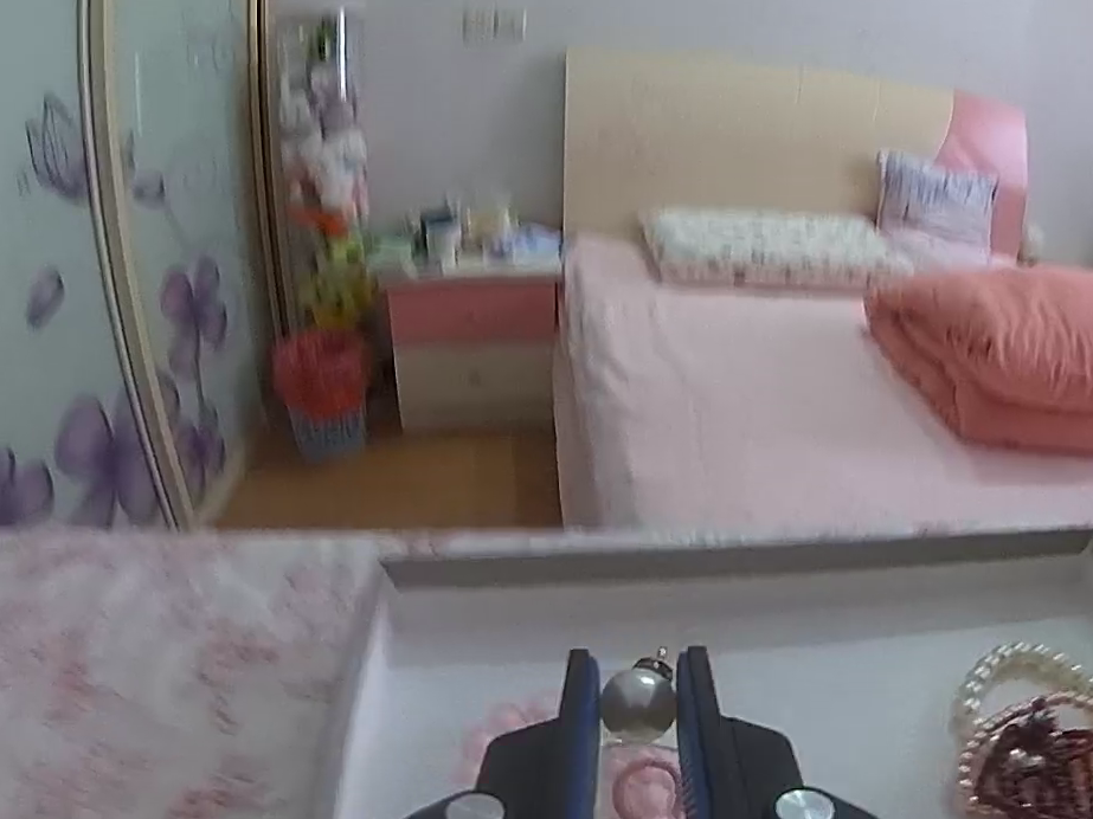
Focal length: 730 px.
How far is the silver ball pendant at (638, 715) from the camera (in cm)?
13.1
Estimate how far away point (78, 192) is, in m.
0.939
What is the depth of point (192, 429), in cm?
146.8
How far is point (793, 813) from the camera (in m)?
0.072
